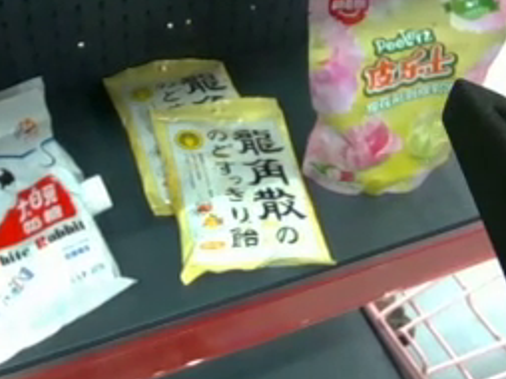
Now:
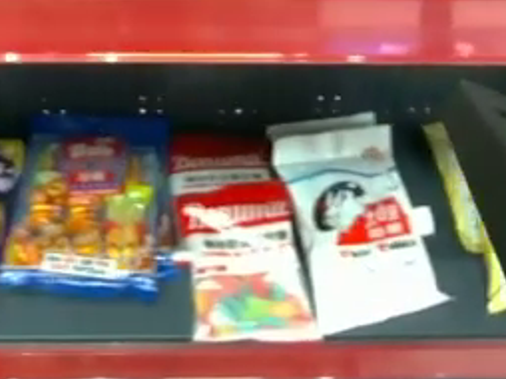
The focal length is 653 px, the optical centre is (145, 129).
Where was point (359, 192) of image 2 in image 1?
[8, 179]
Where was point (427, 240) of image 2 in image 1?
[101, 218]
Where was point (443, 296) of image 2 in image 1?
[124, 281]
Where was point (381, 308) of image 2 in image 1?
[48, 319]
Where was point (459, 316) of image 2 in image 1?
[147, 300]
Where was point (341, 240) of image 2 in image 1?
out of view
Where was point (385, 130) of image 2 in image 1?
[38, 91]
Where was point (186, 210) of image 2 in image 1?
out of view
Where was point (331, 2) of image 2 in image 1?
out of view
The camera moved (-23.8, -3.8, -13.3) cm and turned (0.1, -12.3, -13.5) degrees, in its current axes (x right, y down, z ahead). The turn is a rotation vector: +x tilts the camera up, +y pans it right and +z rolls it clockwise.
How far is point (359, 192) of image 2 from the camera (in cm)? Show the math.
Same point in image 1: (8, 179)
Lens distortion: small
Without the rotation = (8, 179) rotated by (-0.1, 12.3, 13.5) degrees = (141, 163)
Shift in x = 141 − 359 = -218 px
Pixels from centre = 141 − 145 = -4 px
Depth = (focal length × move right − pixels from centre × move ahead) ÷ shift = (653 × (-23.8) − (-4) × (-13.3)) ÷ (-218) = (-15541.4 − 53.2) ÷ (-218) = -15594.6 ÷ (-218) = 71.5 cm
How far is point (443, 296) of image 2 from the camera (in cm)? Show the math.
Same point in image 1: (124, 281)
Lens distortion: small
Without the rotation = (124, 281) rotated by (-0.1, 12.3, 13.5) degrees = (228, 291)
Shift in x = 228 − 443 = -215 px
Pixels from centre = 228 − 145 = 83 px
Depth = (focal length × move right − pixels from centre × move ahead) ÷ shift = (653 × (-23.8) − 83 × (-13.3)) ÷ (-215) = (-15541.4 − (-1103.9)) ÷ (-215) = -14437.5 ÷ (-215) = 67.2 cm
